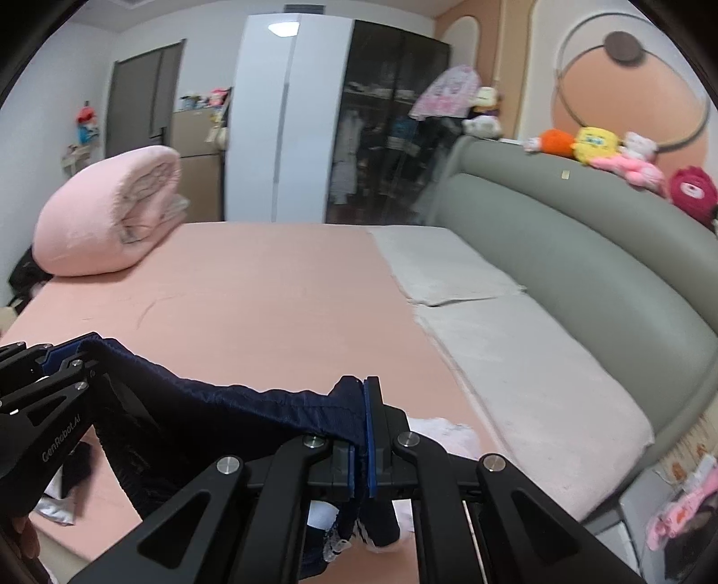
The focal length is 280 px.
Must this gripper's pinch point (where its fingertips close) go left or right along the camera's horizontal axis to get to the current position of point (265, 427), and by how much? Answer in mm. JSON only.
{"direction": "left", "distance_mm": 38}

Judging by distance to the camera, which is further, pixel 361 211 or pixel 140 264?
pixel 361 211

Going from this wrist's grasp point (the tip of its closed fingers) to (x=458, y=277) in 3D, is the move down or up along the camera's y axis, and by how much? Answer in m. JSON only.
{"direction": "up", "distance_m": 0.139}

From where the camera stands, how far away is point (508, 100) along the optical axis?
106.1 centimetres

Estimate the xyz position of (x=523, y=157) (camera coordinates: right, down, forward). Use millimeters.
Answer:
(714, -656, 908)

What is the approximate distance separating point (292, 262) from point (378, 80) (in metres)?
1.79

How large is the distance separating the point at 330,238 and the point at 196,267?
63.0cm

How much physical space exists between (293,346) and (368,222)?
1961mm

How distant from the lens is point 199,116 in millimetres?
1424

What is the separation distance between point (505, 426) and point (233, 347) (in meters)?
0.62

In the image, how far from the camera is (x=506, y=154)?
3.321 feet

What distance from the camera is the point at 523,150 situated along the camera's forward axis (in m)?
0.91

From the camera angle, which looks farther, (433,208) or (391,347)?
(433,208)

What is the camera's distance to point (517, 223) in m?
0.93

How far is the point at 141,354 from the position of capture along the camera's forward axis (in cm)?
48.5

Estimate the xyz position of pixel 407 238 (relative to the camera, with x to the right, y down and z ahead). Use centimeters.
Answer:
(21.5, -31.3, 122.2)

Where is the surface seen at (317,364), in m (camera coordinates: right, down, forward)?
(-0.096, 0.127, 0.584)

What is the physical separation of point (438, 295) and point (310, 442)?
80.9 cm

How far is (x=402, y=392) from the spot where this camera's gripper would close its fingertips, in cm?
45.3

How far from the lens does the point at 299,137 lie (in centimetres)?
173.0

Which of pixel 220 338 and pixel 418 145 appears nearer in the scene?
pixel 220 338

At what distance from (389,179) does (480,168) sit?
1.09m

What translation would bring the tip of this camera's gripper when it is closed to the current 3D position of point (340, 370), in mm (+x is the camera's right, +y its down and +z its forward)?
(-46, 104, 451)

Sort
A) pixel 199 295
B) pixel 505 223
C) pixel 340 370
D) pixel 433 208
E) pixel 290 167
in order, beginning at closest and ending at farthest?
pixel 340 370
pixel 199 295
pixel 505 223
pixel 433 208
pixel 290 167

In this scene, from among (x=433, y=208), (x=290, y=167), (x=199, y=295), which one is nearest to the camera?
(x=199, y=295)

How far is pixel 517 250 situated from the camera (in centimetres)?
91.2

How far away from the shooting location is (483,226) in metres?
1.12
